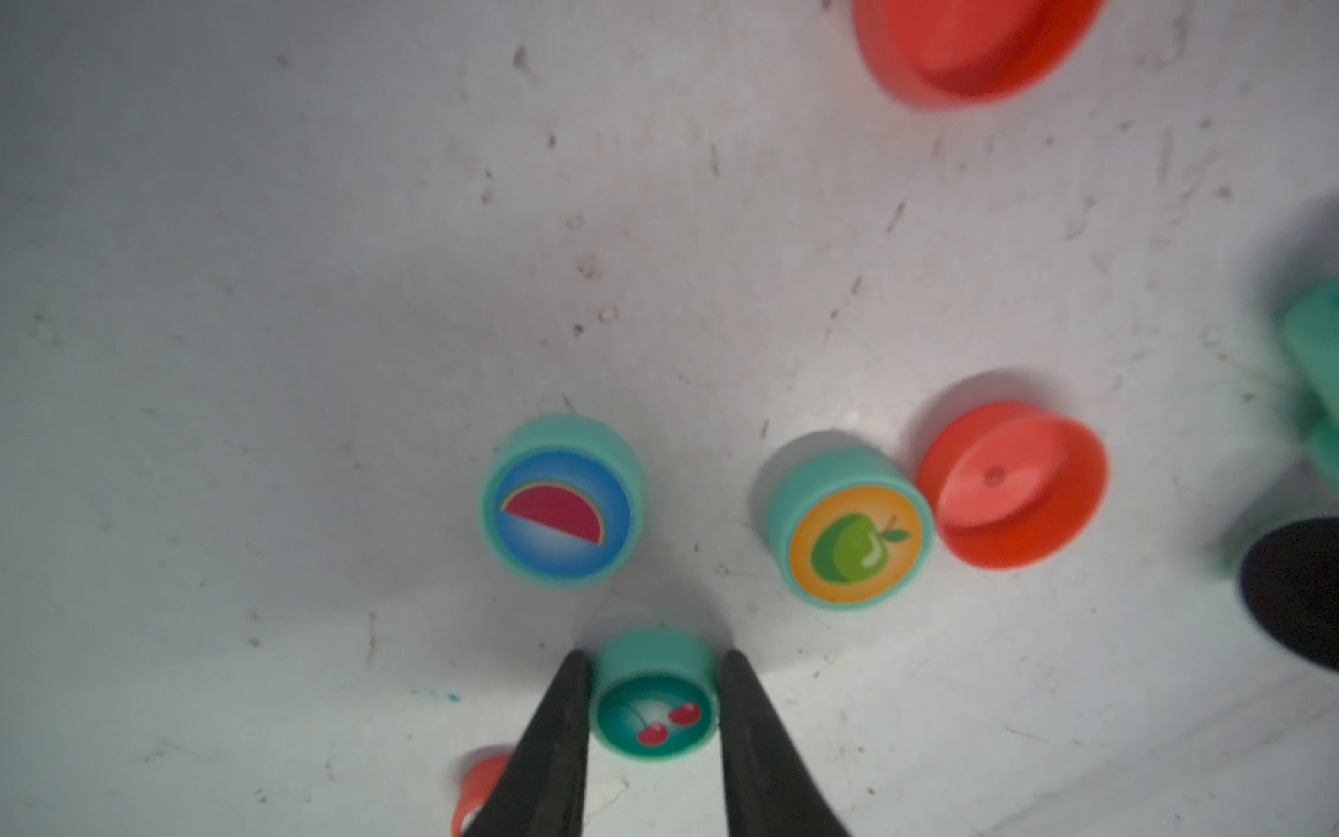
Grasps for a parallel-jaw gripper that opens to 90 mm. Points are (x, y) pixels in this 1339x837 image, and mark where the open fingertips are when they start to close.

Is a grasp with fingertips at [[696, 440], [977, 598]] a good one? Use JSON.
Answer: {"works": false, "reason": "slips"}

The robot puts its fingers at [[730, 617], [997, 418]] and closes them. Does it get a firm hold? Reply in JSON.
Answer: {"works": false, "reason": "slips"}

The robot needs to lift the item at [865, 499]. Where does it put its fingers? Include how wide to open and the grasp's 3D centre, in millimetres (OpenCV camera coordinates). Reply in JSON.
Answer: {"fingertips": [[676, 560], [1193, 444]], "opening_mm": 89, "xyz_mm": [46, 15, 82]}

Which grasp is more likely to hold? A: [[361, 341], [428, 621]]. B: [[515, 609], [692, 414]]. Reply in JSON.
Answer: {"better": "B", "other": "misses"}

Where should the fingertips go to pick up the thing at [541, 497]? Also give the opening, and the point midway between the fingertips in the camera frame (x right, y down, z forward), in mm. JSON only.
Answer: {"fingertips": [[423, 459], [702, 534]], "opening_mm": 48, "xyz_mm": [-15, 13, 79]}

